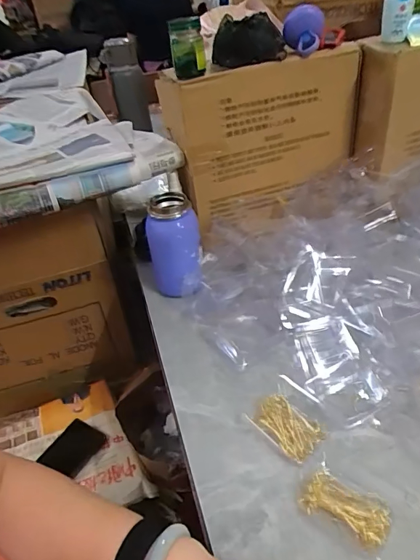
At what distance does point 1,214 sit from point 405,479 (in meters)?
0.56

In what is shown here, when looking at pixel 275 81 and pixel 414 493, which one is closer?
pixel 414 493

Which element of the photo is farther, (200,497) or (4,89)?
(4,89)

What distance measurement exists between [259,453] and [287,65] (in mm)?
512

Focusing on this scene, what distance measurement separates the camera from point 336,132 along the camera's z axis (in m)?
0.67

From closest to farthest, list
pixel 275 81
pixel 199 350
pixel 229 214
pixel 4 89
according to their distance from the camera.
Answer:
1. pixel 199 350
2. pixel 275 81
3. pixel 229 214
4. pixel 4 89

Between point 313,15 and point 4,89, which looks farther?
point 4,89

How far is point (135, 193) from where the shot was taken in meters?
0.85

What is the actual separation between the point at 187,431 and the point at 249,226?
344 mm

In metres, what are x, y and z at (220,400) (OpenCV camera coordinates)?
(0.012, 0.135, 0.465)

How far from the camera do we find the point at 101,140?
0.68 meters

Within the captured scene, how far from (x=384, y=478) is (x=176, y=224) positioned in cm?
36.9

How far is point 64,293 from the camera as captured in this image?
75.6 centimetres

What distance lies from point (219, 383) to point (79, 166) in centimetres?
36.5

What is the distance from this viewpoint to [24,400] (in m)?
0.87

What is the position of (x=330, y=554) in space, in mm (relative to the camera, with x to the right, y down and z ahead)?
(98, 223, 336)

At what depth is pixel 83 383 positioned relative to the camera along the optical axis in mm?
898

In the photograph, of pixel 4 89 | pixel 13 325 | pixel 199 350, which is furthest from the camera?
pixel 4 89

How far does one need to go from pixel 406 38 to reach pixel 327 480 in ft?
1.99

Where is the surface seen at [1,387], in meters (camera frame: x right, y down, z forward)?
(-0.421, 0.217, 0.836)

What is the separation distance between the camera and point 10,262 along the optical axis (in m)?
0.70

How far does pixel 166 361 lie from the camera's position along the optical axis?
525mm

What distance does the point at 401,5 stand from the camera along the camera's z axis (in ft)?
1.88
